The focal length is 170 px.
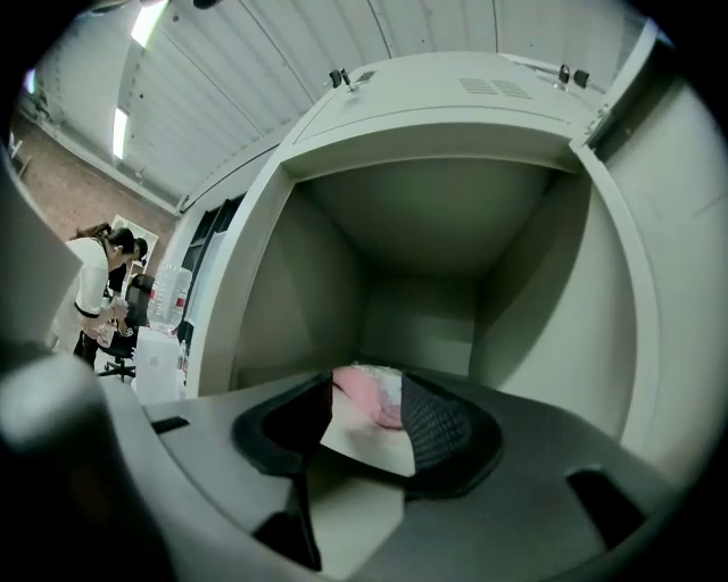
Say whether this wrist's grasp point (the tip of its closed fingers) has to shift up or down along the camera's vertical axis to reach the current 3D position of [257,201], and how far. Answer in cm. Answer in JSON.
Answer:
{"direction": "up", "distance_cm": 12.8}

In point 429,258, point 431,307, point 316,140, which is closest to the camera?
point 316,140

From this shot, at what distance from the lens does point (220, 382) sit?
10.2 centimetres

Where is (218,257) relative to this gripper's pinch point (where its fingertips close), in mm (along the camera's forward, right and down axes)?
(13, -117, -78)

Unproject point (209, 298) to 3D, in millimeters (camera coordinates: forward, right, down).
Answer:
(105, -119, 8)

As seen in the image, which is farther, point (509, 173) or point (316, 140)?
point (316, 140)

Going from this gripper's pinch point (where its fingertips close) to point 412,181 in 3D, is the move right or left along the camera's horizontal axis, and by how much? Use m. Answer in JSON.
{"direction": "right", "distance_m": 0.052}

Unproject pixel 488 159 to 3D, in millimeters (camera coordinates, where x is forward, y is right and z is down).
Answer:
(93, 92, -95)

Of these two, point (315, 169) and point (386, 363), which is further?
point (386, 363)

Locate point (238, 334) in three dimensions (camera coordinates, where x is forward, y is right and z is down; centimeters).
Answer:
(12.0, -10.4, 3.9)

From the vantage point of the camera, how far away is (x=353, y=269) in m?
0.364

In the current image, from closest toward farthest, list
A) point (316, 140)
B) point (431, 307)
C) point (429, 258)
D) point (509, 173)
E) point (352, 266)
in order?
point (509, 173)
point (316, 140)
point (429, 258)
point (352, 266)
point (431, 307)

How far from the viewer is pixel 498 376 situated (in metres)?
0.199

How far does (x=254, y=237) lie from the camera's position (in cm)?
12.7

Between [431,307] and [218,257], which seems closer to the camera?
[218,257]

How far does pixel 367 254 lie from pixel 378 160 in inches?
9.72

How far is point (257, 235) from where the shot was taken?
130 millimetres

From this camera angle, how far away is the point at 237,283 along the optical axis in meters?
0.118

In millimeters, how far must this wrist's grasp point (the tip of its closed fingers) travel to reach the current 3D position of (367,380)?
34

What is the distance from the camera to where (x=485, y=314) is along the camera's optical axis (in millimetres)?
318

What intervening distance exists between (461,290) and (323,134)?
0.432 metres

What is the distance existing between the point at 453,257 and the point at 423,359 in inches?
10.60

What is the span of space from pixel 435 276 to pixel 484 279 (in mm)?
117

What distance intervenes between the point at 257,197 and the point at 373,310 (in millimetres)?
410

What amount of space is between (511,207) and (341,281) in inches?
11.11

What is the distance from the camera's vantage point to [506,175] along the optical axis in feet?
0.330

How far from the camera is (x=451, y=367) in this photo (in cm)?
37.7
